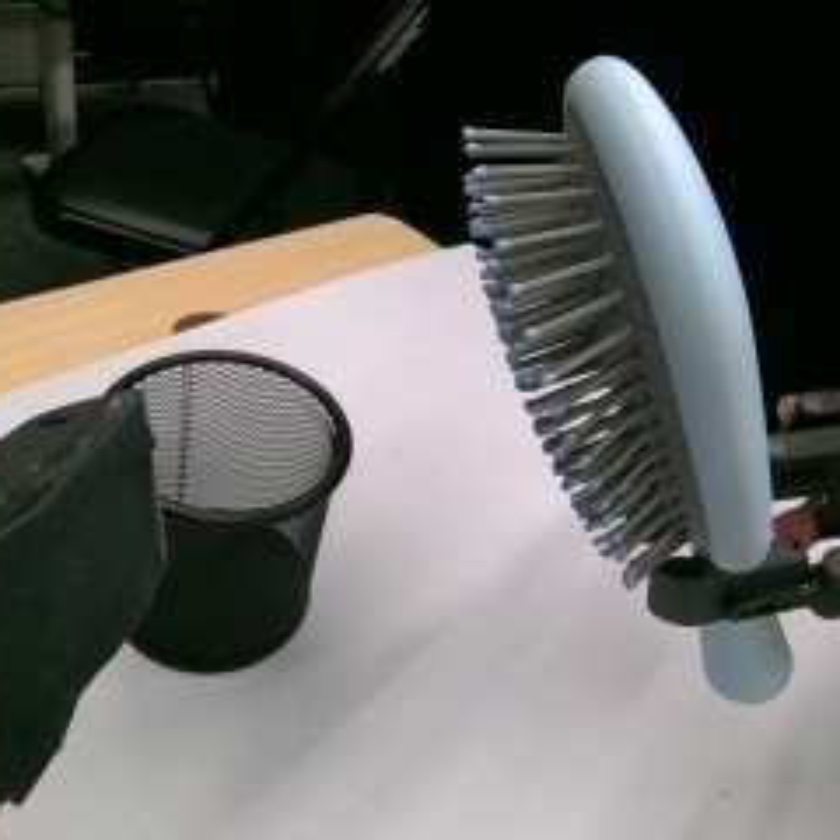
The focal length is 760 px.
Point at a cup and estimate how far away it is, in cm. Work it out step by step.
Location: (246, 425)
Opposite edges: (228, 352), (249, 663)
Apparent span = sqrt((249 - 228)^2 + (663 - 352)^2) = 312 px
Actual span ≈ 12.7 cm
Depth = focal length * actual span / apparent span = 760 * 12.7 / 312 = 30.9 cm
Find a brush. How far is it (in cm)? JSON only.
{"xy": [614, 288], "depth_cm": 13.1}
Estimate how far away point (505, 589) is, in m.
0.381
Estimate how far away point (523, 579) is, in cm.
38.9
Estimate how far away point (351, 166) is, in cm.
126.1
